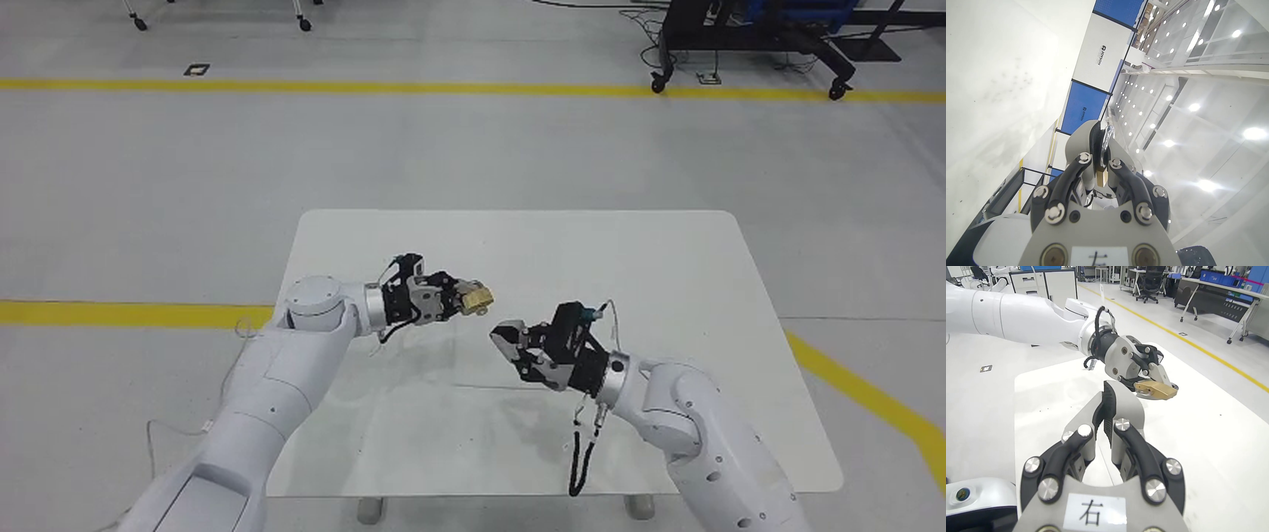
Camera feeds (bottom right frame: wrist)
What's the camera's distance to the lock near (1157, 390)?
0.23 meters
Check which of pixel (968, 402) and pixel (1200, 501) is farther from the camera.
Pixel (968, 402)
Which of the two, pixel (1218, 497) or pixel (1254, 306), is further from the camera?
Pixel (1254, 306)
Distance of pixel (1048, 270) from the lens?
1.56 meters
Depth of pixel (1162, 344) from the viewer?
2.26 meters
